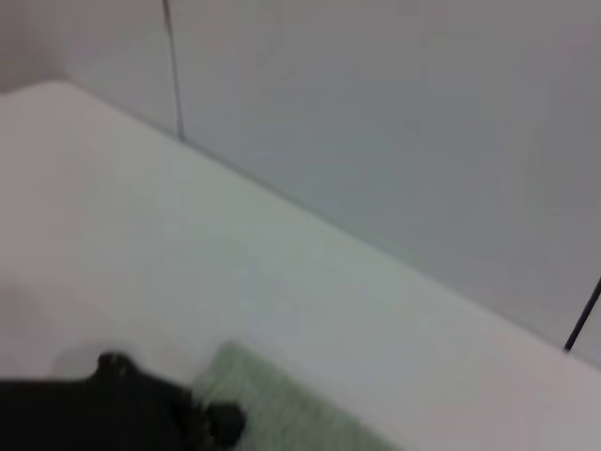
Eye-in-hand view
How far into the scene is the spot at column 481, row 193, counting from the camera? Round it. Roughly 37 centimetres
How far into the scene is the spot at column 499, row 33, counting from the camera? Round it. Roughly 31 centimetres
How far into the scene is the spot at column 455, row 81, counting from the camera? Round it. Roughly 34 centimetres
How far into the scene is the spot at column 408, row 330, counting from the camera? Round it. Roughly 38 centimetres
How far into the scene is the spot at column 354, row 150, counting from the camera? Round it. Roughly 43 centimetres
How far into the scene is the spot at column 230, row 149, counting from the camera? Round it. Roughly 52 centimetres
